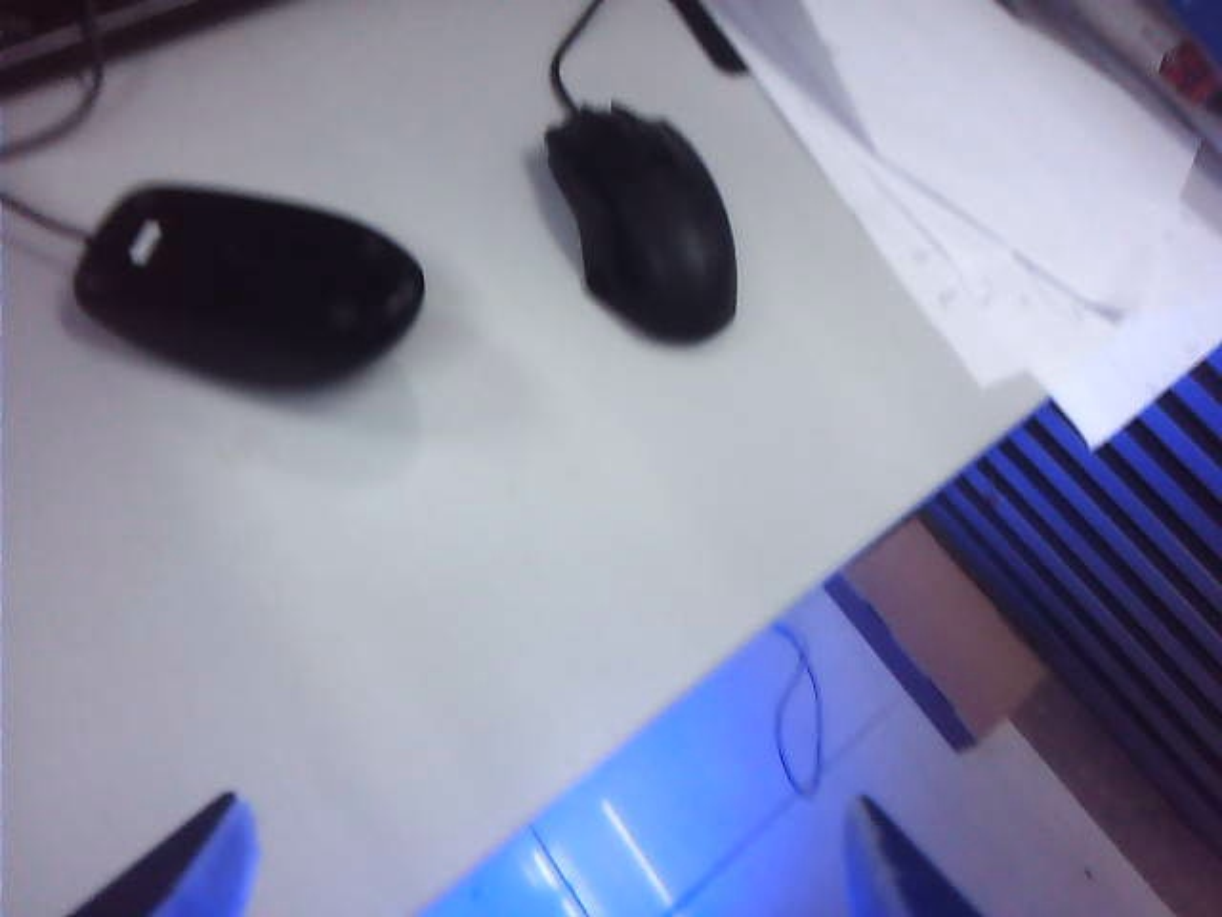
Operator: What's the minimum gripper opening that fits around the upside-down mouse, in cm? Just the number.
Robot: 6.3
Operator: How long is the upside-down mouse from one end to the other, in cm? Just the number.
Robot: 10.5
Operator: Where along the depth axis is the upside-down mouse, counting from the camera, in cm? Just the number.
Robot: 27.2
